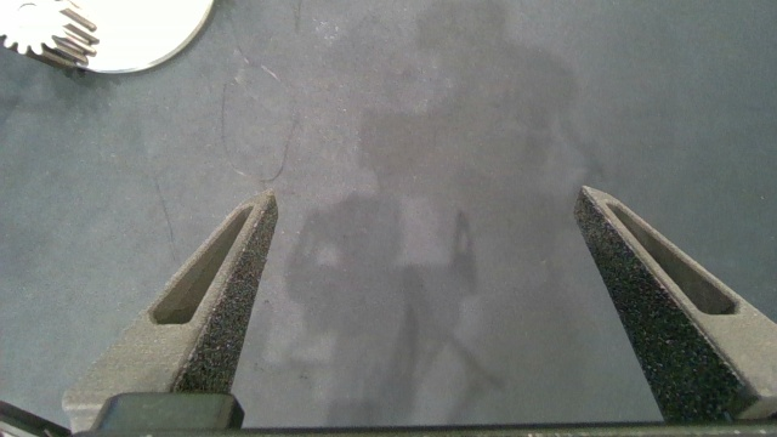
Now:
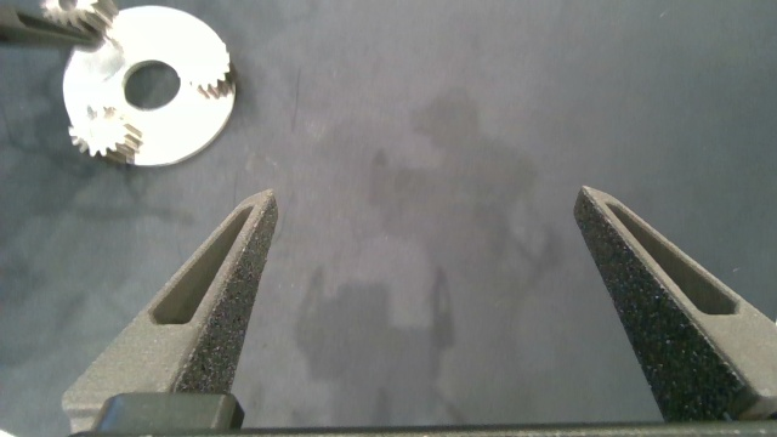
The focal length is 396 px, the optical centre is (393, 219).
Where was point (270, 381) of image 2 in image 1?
[272, 341]
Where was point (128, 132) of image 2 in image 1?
[69, 22]
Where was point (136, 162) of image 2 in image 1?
[91, 66]
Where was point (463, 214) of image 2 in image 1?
[512, 149]
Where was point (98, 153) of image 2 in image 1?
[31, 50]
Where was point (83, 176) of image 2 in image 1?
[23, 83]
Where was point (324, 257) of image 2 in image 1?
[337, 198]
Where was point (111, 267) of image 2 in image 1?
[73, 202]
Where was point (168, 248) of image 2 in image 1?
[142, 180]
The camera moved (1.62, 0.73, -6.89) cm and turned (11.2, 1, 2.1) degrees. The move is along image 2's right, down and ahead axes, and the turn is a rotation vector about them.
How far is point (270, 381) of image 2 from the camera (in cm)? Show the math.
In image 1: (272, 341)
Lens distortion: small
With the camera's turn undone = (272, 341) rotated by (-11.2, -1, -2.1) degrees = (260, 439)
Parallax in y = 439 - 381 = 58 px
Pixels from centre = 439 - 219 = 220 px
Depth = (focal length × move down - pixels from centre × move ahead) / parallax = (396 × 0.73 - 220 × (-6.89)) / 58 = (289.08 - (-1515.8)) / 58 = 1804.88 / 58 = 31.1 cm
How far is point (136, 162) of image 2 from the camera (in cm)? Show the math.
In image 1: (91, 66)
Lens distortion: small
With the camera's turn undone = (91, 66) rotated by (-11.2, -1, -2.1) degrees = (92, 159)
Parallax in x = 92 - 136 = -44 px
Pixels from centre = 92 - 393 = -301 px
Depth = (focal length × move right - pixels from centre × move ahead) / parallax = (396 × 1.62 - (-301) × (-6.89)) / (-44) = (641.52 - 2073.89) / (-44) = -1432.37 / (-44) = 32.6 cm
